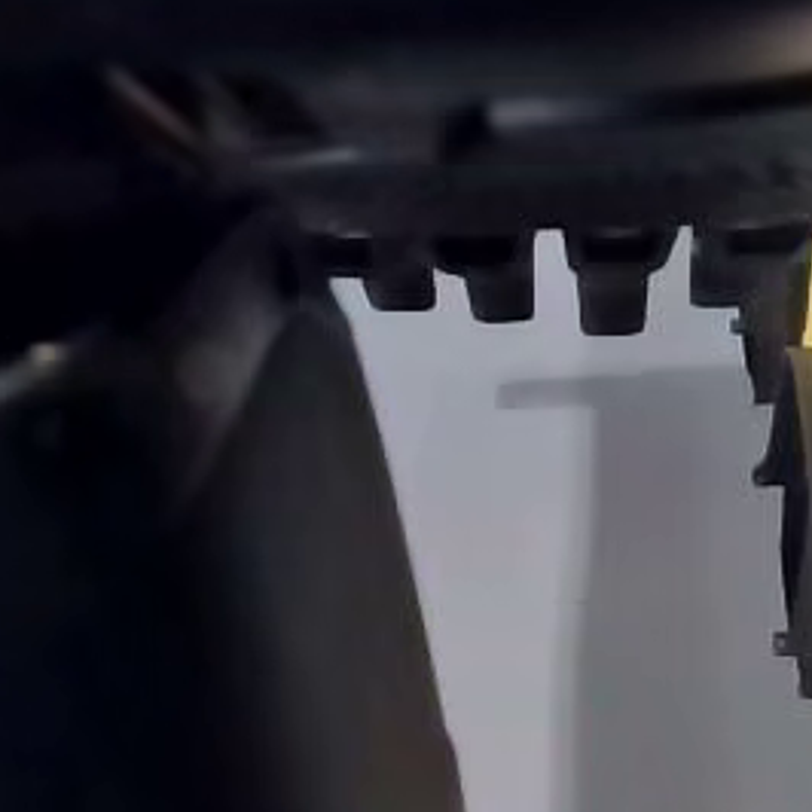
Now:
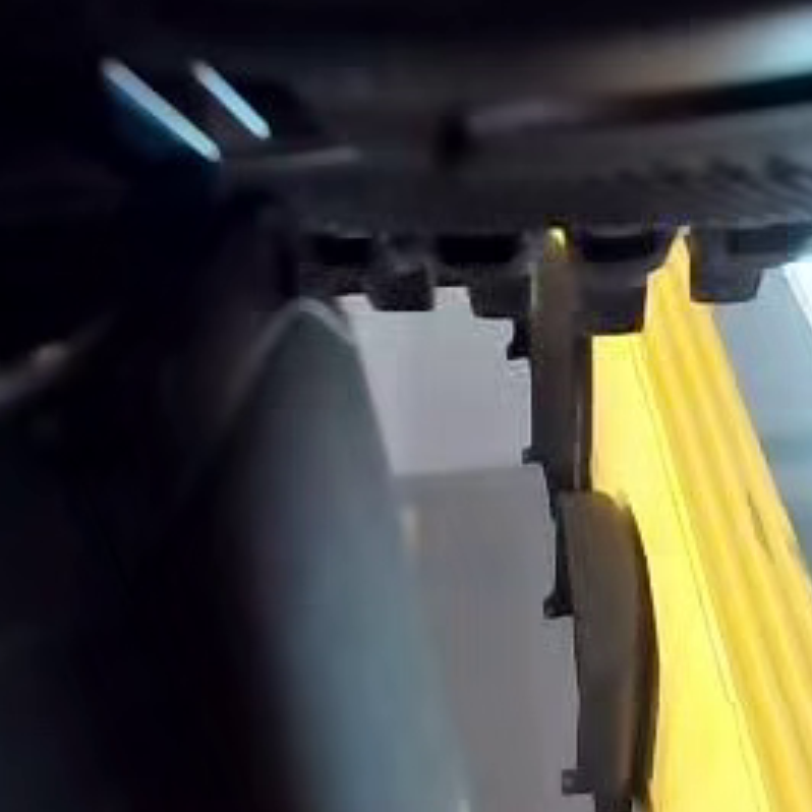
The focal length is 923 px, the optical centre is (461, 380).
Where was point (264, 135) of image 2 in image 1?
on the gripper
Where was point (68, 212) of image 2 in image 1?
on the gripper
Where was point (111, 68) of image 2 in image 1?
on the gripper
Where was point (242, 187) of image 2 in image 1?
on the gripper
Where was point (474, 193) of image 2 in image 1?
on the gripper
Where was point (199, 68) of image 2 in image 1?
on the gripper
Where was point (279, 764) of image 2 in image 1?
on the gripper
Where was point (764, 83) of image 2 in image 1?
on the gripper
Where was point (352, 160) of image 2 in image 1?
on the gripper
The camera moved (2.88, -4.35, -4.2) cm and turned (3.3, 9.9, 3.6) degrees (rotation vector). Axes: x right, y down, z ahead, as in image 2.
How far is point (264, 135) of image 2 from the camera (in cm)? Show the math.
Same point in image 1: it moves with the camera, so can't triangulate
Depth by eye ≈ 5.9 cm
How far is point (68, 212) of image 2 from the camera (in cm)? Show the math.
Same point in image 1: it moves with the camera, so can't triangulate
Depth by eye ≈ 5.5 cm
